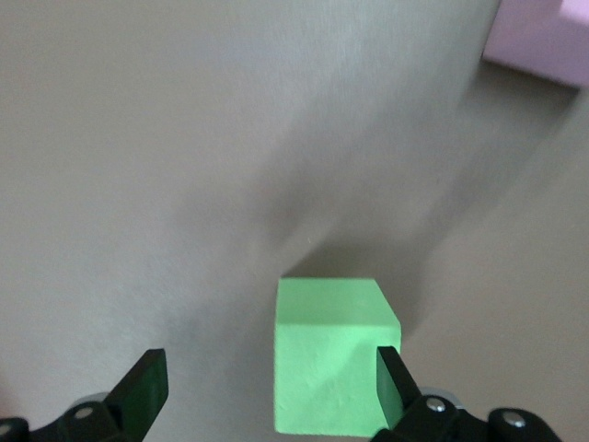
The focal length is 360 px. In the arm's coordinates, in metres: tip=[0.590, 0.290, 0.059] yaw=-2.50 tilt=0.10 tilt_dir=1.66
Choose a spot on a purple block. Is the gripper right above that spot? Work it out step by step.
Purple block: pixel (538, 37)
Spot straight below the gripper: (273, 352)
Offset right in the picture ≈ 0.118 m
Offset up in the picture ≈ 0.140 m
Picture right, in the arm's axes = (cos(yaw), sin(yaw)) = (cos(-2.50), sin(-2.50)) = (-0.801, -0.598)
Picture up, in the arm's axes = (-sin(yaw), cos(yaw)) = (0.598, -0.801)
Move = offset right × picture right + offset up × picture up = 0.118 × (-0.801, -0.598) + 0.140 × (0.598, -0.801) = (-0.011, -0.183) m
Target = tip + move = (0.590, 0.290) + (-0.011, -0.183) = (0.579, 0.107) m
Length of the move = √((-0.011)² + (-0.183)²) = 0.183 m
Lined up (within 0.02 m)? 0.183 ≥ 0.02, so no
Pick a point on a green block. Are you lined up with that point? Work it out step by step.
Green block: pixel (332, 321)
Spot straight below the gripper: (273, 352)
Offset right in the picture ≈ 0.027 m
Offset up in the picture ≈ 0.013 m
Picture right, in the arm's axes = (cos(yaw), sin(yaw)) = (cos(-2.50), sin(-2.50)) = (-0.801, -0.598)
Picture up, in the arm's axes = (-sin(yaw), cos(yaw)) = (0.598, -0.801)
Move = offset right × picture right + offset up × picture up = 0.027 × (-0.801, -0.598) + 0.013 × (0.598, -0.801) = (-0.014, -0.027) m
Target = tip + move = (0.590, 0.290) + (-0.014, -0.027) = (0.576, 0.263) m
Length of the move = √((-0.014)² + (-0.027)²) = 0.030 m
Lined up (within 0.02 m)? 0.030 ≥ 0.02, so no
